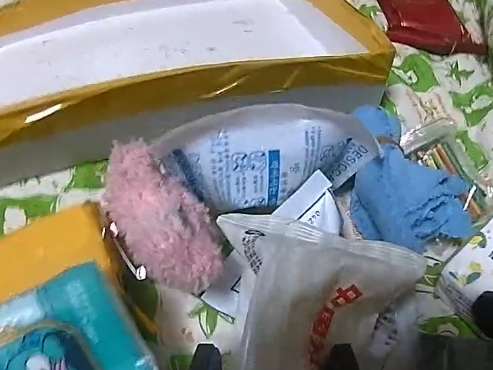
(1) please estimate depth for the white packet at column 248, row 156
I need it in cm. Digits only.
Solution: 14.5
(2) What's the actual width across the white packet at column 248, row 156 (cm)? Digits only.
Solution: 3.8
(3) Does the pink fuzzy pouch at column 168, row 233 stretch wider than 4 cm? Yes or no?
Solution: No
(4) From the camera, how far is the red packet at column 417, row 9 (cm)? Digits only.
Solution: 30.4
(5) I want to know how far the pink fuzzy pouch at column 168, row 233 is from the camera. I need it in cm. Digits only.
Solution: 12.9
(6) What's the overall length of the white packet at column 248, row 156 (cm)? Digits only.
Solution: 7.3
